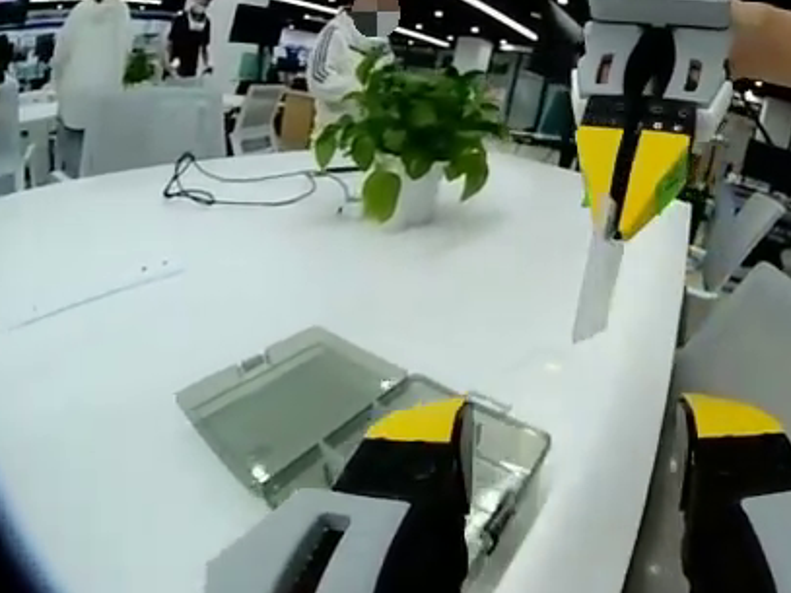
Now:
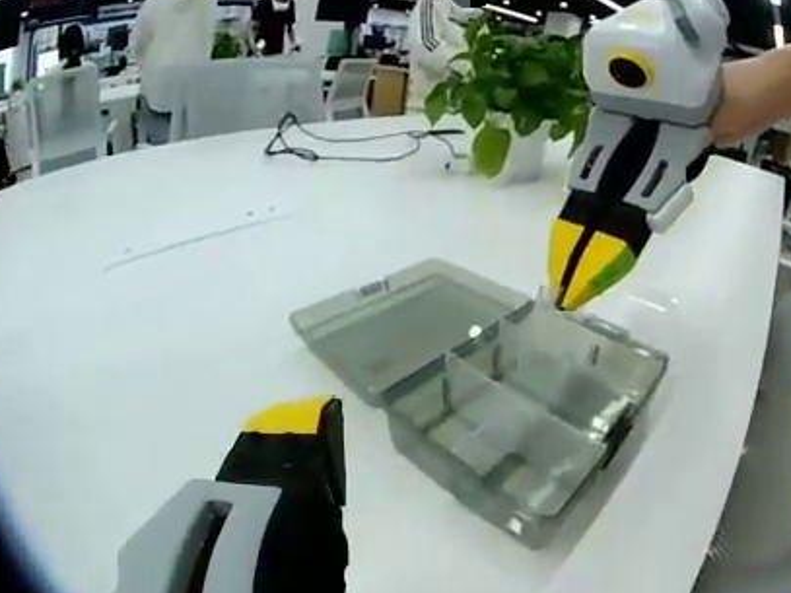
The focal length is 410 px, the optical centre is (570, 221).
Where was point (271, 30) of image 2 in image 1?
[186, 50]
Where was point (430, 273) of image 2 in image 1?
[312, 342]
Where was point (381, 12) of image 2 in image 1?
[296, 34]
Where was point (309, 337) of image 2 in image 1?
[195, 416]
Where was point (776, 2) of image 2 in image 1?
hidden
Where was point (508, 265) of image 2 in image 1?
[390, 330]
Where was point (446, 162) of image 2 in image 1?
[338, 206]
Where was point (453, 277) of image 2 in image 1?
[335, 346]
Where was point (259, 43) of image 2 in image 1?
[174, 62]
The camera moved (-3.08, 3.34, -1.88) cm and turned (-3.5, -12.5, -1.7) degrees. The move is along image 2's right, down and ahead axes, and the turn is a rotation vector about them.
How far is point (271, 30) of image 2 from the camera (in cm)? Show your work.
Match in image 1: (186, 50)
Lens distortion: too large to triangulate
Depth ≈ 274.1 cm
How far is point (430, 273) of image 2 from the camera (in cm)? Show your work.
Match in image 1: (312, 342)
Lens distortion: too large to triangulate
Depth ≈ 35.8 cm
